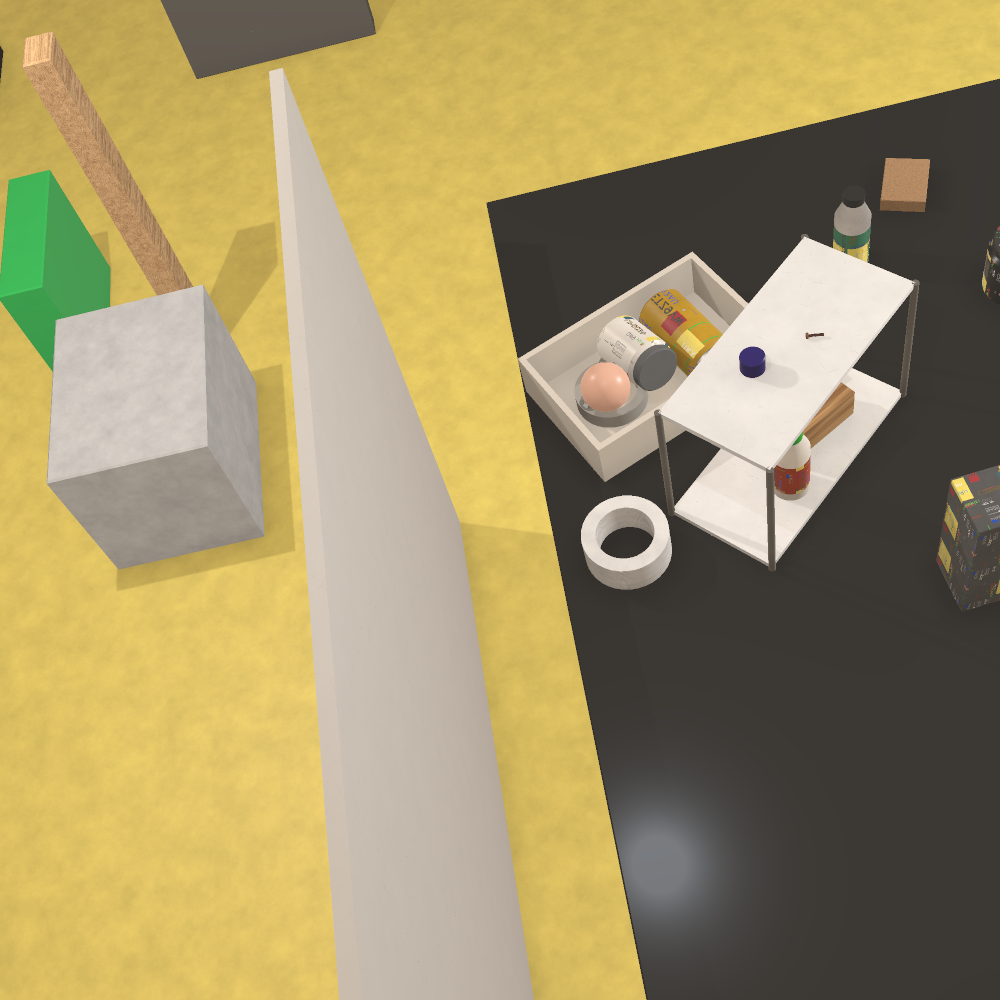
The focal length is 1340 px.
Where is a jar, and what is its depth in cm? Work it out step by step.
Pixel: (680, 327)
Edges: (665, 341), (696, 309)
Size in the image = √((696 - 665)² + (341 - 309)²) = 45 px
Actual size ≈ 6.2 cm
Distance = focal length × actual size / size in the image = 1340 × 6.2 / 45 = 184.6 cm
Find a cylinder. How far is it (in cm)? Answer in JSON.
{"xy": [752, 362], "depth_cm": 157.1}
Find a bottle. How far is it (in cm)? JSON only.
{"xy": [853, 224], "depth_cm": 184.8}
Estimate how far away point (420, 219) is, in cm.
343.9
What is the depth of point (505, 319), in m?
3.205
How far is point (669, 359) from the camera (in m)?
1.798
